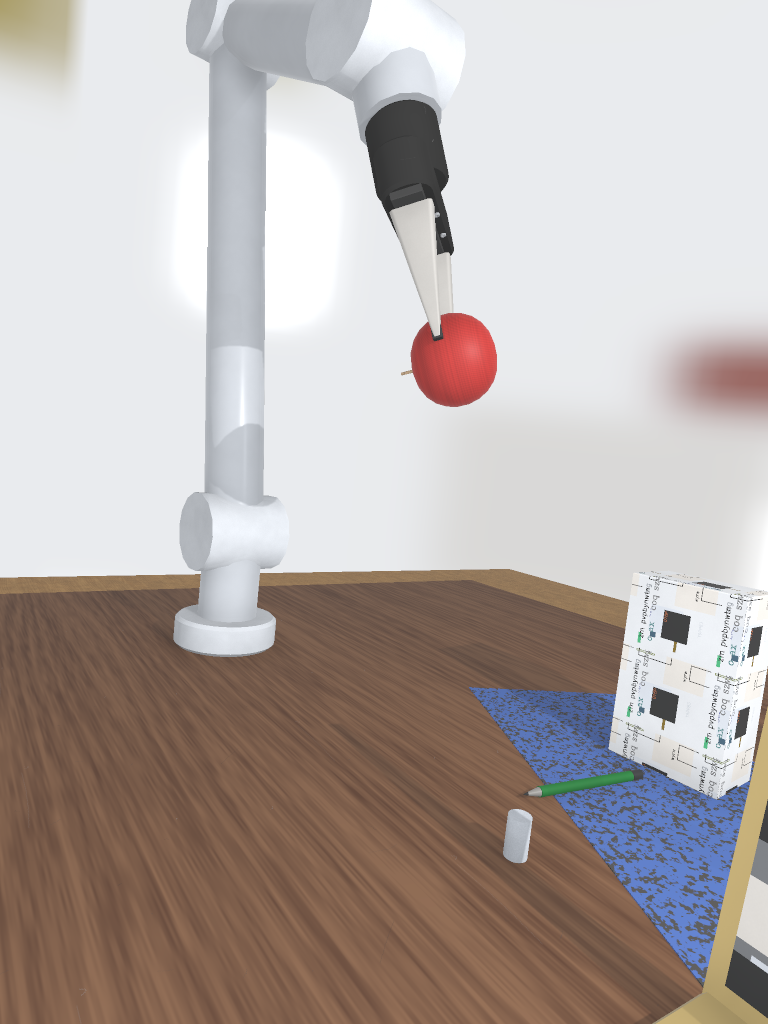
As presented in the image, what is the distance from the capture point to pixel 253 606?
0.78 m

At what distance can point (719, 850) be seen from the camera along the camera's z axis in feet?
1.46

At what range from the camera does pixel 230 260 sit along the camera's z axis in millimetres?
760

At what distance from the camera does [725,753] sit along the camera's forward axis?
517 millimetres

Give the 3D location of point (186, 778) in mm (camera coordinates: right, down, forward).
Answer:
(-144, 194, 467)

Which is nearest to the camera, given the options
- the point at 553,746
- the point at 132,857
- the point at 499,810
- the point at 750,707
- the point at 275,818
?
the point at 132,857

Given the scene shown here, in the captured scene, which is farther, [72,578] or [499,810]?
[72,578]

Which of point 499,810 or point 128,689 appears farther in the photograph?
point 128,689

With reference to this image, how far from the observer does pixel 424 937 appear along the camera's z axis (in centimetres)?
33.6

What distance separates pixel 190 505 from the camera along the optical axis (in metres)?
0.76

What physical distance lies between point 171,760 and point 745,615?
1.513ft

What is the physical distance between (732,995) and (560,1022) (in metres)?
0.08

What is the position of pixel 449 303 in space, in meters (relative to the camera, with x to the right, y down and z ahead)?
(0.057, -0.181, 0.556)

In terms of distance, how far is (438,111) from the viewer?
1.734 ft

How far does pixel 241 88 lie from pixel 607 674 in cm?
85.6

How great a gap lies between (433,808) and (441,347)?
0.34 meters

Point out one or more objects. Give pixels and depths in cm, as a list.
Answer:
- box [692,679]: 53.6 cm

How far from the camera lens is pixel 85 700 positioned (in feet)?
1.91
